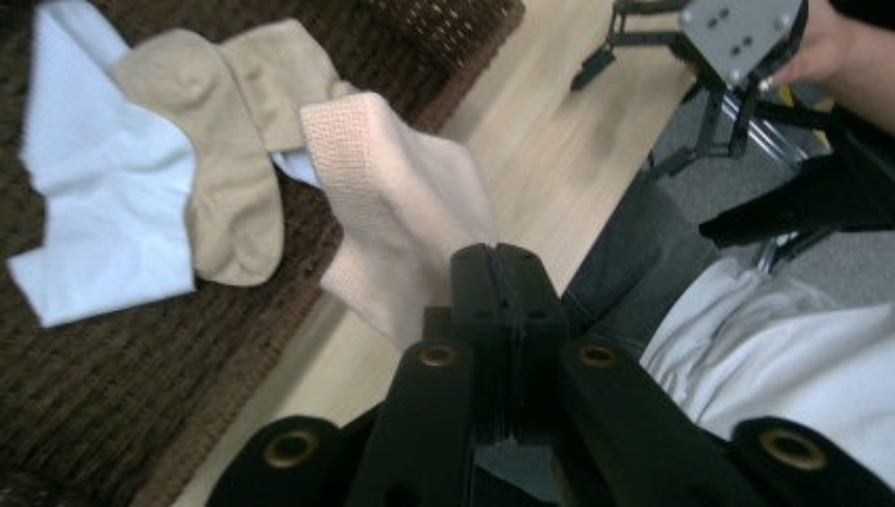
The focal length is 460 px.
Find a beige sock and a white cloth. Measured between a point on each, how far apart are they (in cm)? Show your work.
Beige sock: pixel (172, 74), depth ≈ 27.7 cm
White cloth: pixel (106, 153), depth ≈ 27.8 cm
Offset across the image ≈ 6.2 cm
Depth offset = 27.8 - 27.7 = 0.1 cm
Distance = √(offset across the image² + depth offset²) = √(6.2² + 0.1²) = 6.2 cm
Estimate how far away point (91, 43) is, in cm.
27.9
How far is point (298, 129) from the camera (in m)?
0.309
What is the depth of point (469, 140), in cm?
37.2
